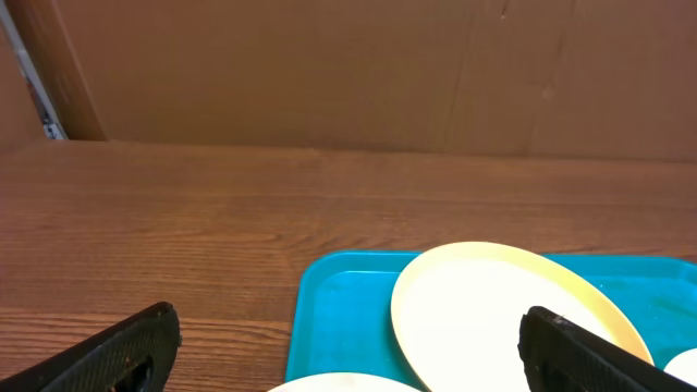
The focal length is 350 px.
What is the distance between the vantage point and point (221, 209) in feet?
1.44

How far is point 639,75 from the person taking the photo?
0.54m

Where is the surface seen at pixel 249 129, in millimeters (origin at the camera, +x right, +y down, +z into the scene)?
(-177, -120, 622)

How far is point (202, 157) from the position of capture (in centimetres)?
56.7

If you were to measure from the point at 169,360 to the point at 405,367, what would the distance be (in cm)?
20.8

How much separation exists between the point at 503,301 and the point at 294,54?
1.480 ft

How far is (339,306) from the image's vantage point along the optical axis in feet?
1.01

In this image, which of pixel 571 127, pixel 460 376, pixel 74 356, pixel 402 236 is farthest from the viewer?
pixel 571 127

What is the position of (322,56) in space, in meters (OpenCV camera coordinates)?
(-0.042, -0.218, 0.545)

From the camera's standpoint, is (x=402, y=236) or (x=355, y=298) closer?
(x=355, y=298)

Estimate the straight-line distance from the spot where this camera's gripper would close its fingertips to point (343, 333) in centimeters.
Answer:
20.4

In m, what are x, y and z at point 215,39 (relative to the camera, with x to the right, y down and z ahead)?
(-0.210, -0.245, 0.546)

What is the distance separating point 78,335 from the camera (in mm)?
276

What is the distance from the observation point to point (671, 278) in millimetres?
350

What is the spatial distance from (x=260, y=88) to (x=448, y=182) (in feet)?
1.10

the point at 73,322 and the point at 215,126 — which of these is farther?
the point at 215,126

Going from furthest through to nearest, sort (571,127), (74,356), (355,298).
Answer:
1. (571,127)
2. (355,298)
3. (74,356)

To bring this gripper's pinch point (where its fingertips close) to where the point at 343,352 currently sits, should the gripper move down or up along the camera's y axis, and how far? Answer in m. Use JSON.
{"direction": "down", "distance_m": 0.085}

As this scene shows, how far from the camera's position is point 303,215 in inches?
17.09

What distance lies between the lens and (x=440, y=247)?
1.103ft

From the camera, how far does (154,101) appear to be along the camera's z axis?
2.008ft

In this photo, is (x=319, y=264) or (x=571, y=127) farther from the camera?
(x=571, y=127)

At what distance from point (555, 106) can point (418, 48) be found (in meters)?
0.25

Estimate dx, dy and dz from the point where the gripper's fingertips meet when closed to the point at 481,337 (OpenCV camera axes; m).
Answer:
(0.106, 0.078, 0.186)

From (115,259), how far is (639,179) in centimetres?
72.9

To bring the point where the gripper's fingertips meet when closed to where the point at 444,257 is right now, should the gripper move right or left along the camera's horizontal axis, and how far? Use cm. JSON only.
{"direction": "right", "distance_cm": 9.0}

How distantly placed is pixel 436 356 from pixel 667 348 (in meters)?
0.19
